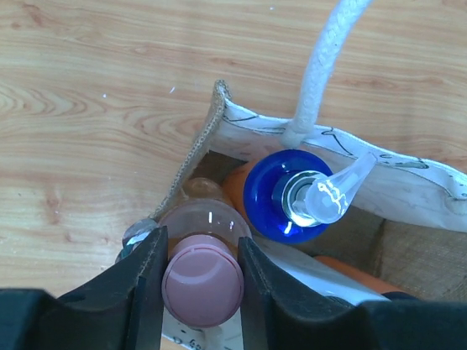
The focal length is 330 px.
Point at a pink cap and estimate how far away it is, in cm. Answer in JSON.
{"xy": [202, 281], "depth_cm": 11.7}
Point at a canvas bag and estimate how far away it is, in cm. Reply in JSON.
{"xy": [409, 216], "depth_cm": 26.9}
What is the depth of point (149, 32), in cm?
31.1
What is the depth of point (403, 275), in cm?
25.3
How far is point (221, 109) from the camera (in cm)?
16.4
